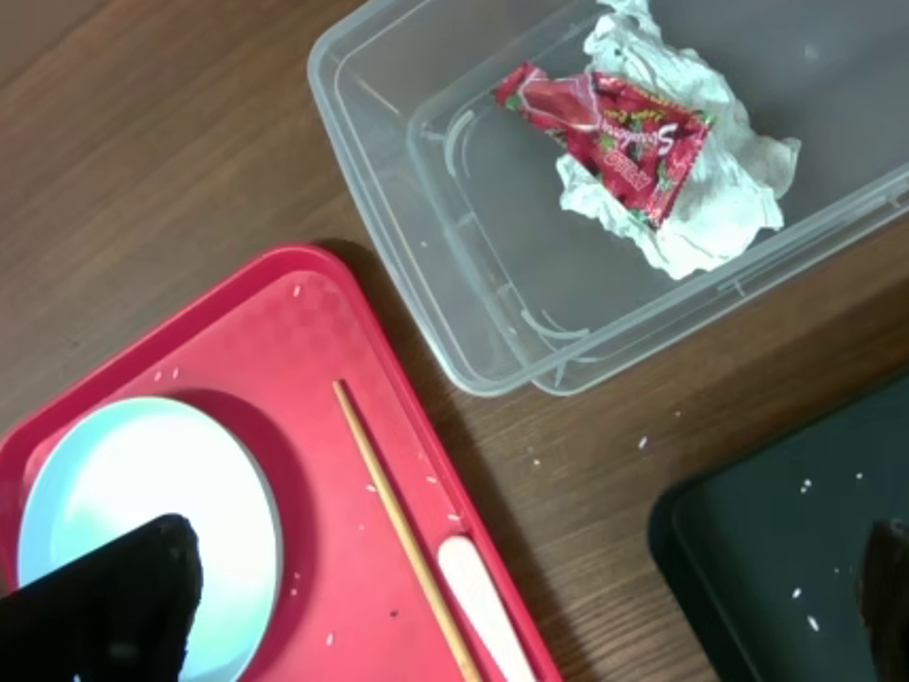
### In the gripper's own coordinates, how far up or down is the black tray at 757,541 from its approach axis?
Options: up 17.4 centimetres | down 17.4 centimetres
down 17.4 centimetres

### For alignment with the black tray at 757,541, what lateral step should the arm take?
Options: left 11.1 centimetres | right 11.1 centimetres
right 11.1 centimetres

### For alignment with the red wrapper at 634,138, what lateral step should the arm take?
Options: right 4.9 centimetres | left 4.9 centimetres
right 4.9 centimetres

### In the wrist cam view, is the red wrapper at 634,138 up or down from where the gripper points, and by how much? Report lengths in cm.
up 0.5 centimetres

